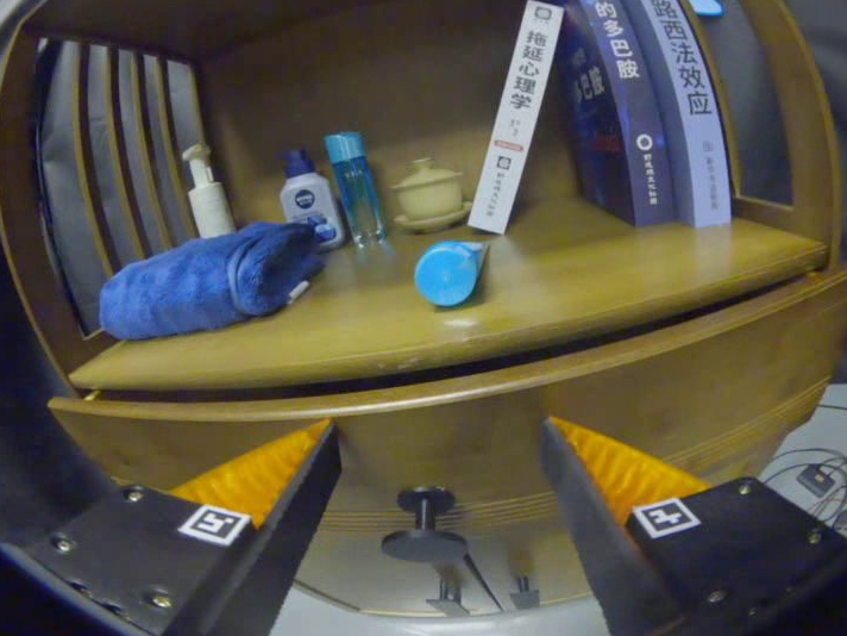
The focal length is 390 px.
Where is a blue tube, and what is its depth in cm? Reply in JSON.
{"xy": [450, 272], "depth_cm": 18.7}
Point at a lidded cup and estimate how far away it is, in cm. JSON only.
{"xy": [431, 192], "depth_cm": 38.2}
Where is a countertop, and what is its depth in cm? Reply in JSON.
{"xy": [602, 282], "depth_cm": 18.7}
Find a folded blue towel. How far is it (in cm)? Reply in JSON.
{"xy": [208, 282], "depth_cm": 22.1}
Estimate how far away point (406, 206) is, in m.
0.399
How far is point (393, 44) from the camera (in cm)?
41.0
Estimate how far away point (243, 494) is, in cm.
8.0
